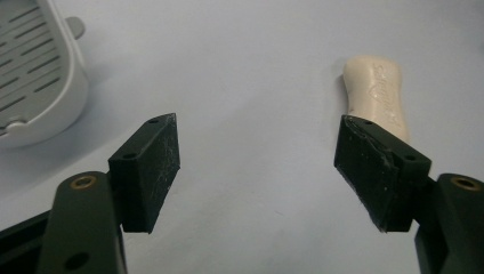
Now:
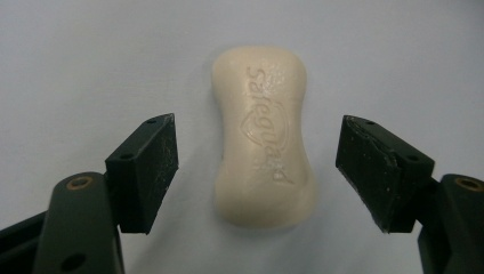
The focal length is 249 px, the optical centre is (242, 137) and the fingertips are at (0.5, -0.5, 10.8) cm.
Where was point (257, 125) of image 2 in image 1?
[379, 92]
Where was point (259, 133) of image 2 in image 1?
[380, 96]
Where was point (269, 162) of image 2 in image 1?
[386, 112]
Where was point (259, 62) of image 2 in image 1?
[379, 61]
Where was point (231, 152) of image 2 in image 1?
[360, 105]
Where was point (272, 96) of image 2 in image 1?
[387, 80]
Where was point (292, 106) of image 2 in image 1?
[397, 87]
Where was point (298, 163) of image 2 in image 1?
[402, 117]
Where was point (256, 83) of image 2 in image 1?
[378, 72]
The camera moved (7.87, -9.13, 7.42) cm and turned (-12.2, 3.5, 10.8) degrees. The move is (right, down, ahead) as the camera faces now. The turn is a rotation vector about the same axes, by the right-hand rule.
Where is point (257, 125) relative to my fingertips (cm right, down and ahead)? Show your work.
Same point in image 1: (379, 92)
Lens distortion: small
Corrected for the turn = (379, 92) rotated by (12.2, -3.5, -10.8) degrees = (353, 11)
Disparity in y = 11 - 125 = -114 px
Pixels from centre = 11 - 137 = -126 px
Depth = (focal length · move down - pixels from centre · move ahead) / disparity = (249 · (-9.13) - (-126) · 7.42) / (-114) = (-2273.37 - (-934.92)) / (-114) = -1338.45 / (-114) = 11.7 cm
Right of the camera = (x - centre x) · depth / focal length = (257 - 242) · 11.7 / 249 = 0.7 cm
Down from the camera = (y - centre y) · depth / focal length = (125 - 137) · 11.7 / 249 = -0.6 cm
From the fingertips = (right, down, depth) - fingertips = (0.7, -0.6, 11.7) - (0.5, -0.5, 10.8) = (0.2, -0.1, 0.9) cm
Would closing now pinch that exact spot? maybe
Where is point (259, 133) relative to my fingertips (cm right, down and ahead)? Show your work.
Same point in image 1: (380, 96)
Lens distortion: small
Corrected for the turn = (380, 96) rotated by (12.2, -3.5, -10.8) degrees = (354, 16)
Disparity in y = 16 - 133 = -117 px
Pixels from centre = 16 - 137 = -121 px
Depth = (focal length · move down - pixels from centre · move ahead) / disparity = (249 · (-9.13) - (-121) · 7.42) / (-117) = (-2273.37 - (-897.82)) / (-117) = -1375.55 / (-117) = 11.8 cm
Right of the camera = (x - centre x) · depth / focal length = (259 - 242) · 11.8 / 249 = 0.8 cm
Down from the camera = (y - centre y) · depth / focal length = (133 - 137) · 11.8 / 249 = -0.2 cm
From the fingertips = (right, down, depth) - fingertips = (0.8, -0.2, 11.8) - (0.5, -0.5, 10.8) = (0.3, 0.3, 1.0) cm
Would closing now pinch that exact spot? maybe
